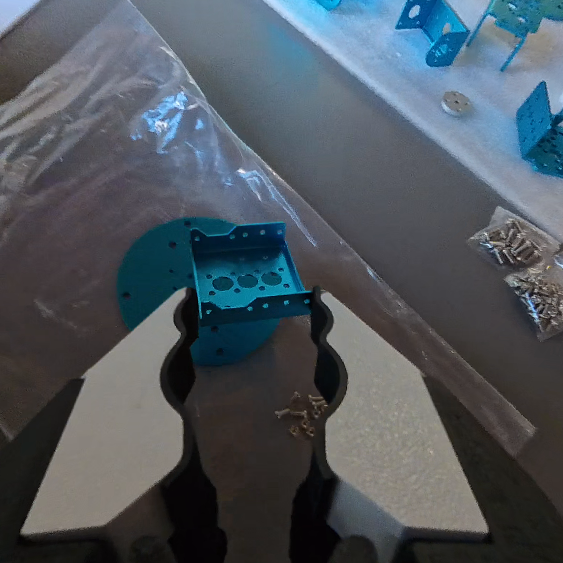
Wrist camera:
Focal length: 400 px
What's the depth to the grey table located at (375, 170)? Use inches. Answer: Roughly 10.0 inches
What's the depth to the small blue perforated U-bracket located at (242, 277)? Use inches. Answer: Roughly 6.4 inches
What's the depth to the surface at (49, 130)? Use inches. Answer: Roughly 8.5 inches
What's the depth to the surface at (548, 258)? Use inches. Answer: Roughly 9.2 inches
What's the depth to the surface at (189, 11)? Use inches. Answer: Roughly 11.8 inches
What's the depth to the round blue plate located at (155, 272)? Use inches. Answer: Roughly 7.4 inches
